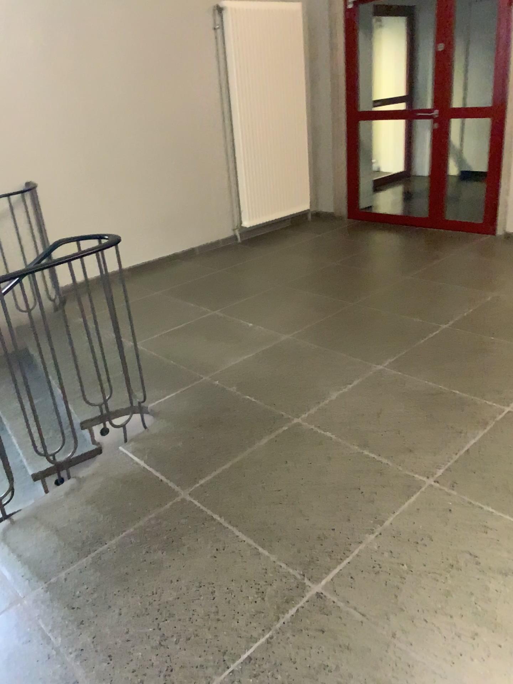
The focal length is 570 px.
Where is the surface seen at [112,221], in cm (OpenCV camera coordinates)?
(-122, -96, 484)

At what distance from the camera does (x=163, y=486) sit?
7.62 ft

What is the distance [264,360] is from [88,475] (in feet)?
4.02

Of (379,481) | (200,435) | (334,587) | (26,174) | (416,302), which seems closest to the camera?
(334,587)

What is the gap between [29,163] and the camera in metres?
4.25

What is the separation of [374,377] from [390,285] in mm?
1437

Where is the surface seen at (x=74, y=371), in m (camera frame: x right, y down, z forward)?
(-0.79, 0.16, 2.50)

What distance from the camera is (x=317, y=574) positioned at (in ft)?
6.02

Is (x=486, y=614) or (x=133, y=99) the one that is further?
(x=133, y=99)

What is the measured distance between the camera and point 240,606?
1.75 meters

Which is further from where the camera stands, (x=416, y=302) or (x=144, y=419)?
(x=416, y=302)

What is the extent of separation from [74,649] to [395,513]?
1.14 metres

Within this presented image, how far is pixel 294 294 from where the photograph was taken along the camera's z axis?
4.24 m

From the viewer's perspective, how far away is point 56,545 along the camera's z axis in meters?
2.06

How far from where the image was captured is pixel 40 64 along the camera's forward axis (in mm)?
4145

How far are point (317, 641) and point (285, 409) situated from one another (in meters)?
1.27

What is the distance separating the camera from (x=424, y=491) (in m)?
2.15

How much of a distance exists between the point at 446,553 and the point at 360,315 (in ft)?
6.83

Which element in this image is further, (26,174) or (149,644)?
(26,174)

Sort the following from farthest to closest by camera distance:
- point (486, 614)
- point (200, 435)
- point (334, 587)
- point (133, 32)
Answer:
point (133, 32) → point (200, 435) → point (334, 587) → point (486, 614)

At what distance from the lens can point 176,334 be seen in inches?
147

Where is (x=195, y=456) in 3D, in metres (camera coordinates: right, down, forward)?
(-0.26, 0.54, 2.49)

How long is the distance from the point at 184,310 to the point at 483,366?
6.83ft
